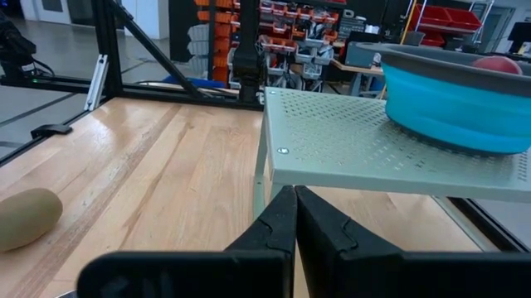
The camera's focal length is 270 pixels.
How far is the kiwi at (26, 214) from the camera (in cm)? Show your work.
True size ~ 5.3 cm
Endpoints: (19, 192), (35, 239)
Apparent size = sqrt((35 - 19)**2 + (239 - 192)**2) = 50 px
Depth = focal length * true size / apparent size = 270 * 5.3 / 50 = 28.6 cm
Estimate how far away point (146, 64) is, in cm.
358.0
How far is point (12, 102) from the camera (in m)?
2.66
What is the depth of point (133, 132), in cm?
55.2
